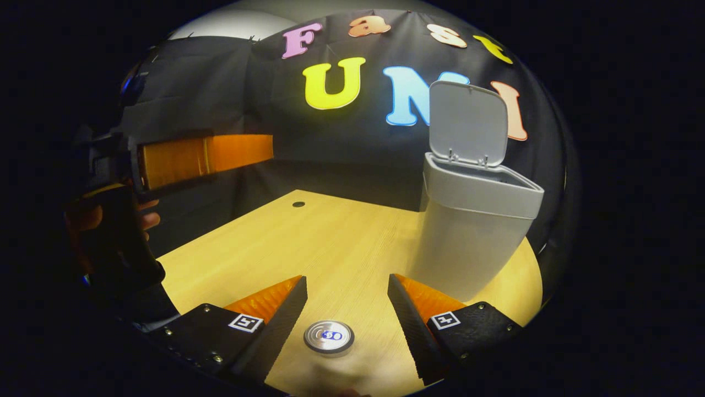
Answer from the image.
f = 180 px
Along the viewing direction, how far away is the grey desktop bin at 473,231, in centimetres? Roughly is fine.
19 cm
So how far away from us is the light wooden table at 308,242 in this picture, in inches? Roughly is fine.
19 in
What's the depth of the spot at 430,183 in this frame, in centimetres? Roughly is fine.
21 cm
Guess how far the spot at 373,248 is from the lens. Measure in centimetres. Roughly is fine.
44 cm
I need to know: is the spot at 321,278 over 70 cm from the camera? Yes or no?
no
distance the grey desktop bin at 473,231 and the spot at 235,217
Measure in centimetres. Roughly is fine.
118 cm
